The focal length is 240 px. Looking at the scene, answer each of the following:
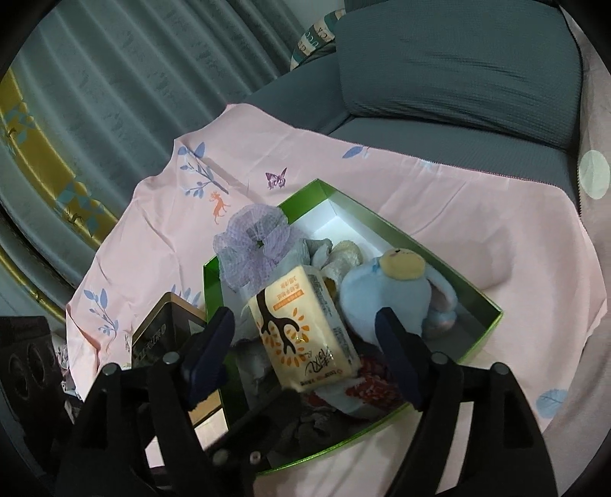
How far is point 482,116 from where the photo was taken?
0.957 feet

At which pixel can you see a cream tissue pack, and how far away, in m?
(306, 329), 0.128 m

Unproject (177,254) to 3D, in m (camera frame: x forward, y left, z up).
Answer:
(0.550, 0.338, -0.012)

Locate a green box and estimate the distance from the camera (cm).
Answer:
[469,304], 13.4 cm

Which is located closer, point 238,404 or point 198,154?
point 238,404

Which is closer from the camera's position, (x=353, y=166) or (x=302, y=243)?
(x=302, y=243)

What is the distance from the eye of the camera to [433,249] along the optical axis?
0.787 feet

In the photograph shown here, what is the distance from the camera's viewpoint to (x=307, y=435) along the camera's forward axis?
14.2 centimetres

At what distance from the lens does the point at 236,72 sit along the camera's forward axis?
2.717 ft

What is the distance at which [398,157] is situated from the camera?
370 mm

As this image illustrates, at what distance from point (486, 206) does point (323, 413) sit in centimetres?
29.1

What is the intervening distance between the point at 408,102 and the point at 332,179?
0.873 feet

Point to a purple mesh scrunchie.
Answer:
(252, 241)

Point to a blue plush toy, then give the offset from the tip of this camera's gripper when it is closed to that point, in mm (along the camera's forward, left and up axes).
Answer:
(386, 291), offset (2, -46, 12)

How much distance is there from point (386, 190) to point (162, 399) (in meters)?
0.36

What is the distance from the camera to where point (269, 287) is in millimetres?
148

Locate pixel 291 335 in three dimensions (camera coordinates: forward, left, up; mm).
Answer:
(132, 9, -50)

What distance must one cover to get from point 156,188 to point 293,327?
63.6 centimetres

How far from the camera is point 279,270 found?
0.20 m

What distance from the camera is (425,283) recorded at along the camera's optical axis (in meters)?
0.13

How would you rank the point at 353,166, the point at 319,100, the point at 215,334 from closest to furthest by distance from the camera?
the point at 215,334 → the point at 353,166 → the point at 319,100
